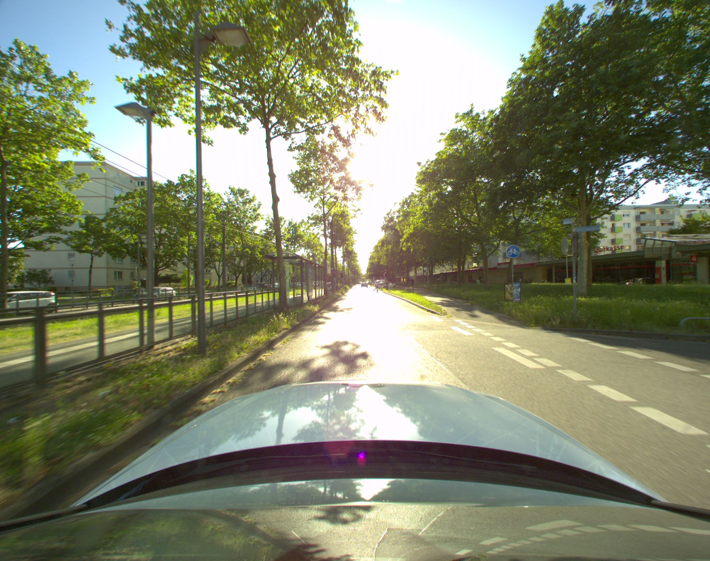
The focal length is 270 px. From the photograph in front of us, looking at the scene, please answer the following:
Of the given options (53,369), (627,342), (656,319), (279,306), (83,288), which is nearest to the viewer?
(53,369)

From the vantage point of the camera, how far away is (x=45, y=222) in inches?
976

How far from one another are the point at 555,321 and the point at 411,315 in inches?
207

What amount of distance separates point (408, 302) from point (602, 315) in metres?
11.1

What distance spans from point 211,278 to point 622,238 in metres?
101

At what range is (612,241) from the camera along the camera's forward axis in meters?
63.8

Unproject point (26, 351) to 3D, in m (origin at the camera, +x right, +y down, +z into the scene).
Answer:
(-7.36, 1.58, 5.87)

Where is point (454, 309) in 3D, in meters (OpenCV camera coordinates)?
(4.57, 1.45, 12.87)

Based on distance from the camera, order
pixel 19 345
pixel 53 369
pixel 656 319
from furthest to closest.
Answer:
pixel 656 319 > pixel 19 345 > pixel 53 369

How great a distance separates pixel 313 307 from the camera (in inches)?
518

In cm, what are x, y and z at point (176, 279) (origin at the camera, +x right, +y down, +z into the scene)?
(-3387, 4, 4895)

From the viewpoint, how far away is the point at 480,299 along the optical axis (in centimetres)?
1478

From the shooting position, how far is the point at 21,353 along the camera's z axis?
5.78 m

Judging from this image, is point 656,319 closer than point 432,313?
Yes

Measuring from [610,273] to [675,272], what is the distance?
5.96 m

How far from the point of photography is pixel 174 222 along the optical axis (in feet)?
78.6

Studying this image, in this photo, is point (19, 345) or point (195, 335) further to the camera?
point (19, 345)

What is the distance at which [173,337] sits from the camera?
17.5ft

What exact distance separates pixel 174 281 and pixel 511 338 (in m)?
58.5

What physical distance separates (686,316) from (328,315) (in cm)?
1133

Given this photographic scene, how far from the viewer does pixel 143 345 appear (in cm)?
512

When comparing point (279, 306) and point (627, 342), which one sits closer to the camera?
point (627, 342)

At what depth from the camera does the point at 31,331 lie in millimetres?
8762
